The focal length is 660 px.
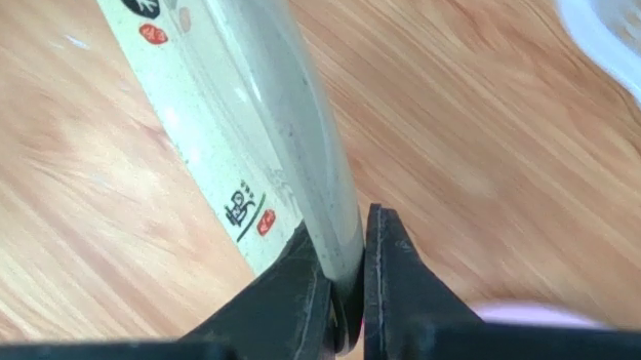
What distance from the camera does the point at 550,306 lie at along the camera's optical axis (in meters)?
0.356

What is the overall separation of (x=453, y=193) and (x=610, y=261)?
9.2 centimetres

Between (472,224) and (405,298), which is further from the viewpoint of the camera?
(472,224)

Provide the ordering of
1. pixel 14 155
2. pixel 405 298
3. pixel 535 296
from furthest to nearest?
pixel 14 155, pixel 535 296, pixel 405 298

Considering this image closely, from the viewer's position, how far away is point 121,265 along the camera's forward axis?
1.231 feet

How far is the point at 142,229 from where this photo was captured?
375 mm

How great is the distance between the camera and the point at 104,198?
37.8cm

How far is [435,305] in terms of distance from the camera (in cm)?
8.8

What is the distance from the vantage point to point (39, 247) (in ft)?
1.244

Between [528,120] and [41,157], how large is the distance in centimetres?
27.5

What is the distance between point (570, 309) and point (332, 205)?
0.939ft

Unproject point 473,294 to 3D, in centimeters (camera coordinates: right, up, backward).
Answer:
(8.3, -6.2, -36.0)

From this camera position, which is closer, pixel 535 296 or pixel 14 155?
pixel 535 296

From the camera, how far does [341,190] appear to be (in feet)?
0.370

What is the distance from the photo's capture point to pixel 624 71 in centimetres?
25.7

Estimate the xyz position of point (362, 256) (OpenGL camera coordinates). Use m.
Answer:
(0.007, -0.013, -0.113)

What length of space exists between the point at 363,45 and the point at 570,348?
347 mm

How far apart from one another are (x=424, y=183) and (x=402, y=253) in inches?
10.16

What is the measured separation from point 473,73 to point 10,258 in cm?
28.0

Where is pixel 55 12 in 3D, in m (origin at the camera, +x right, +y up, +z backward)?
(-0.153, 0.098, -0.385)

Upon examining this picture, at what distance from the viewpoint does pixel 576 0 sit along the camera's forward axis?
0.259 metres

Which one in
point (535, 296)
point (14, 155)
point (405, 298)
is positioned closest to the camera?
point (405, 298)

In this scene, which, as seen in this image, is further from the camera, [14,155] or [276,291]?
[14,155]
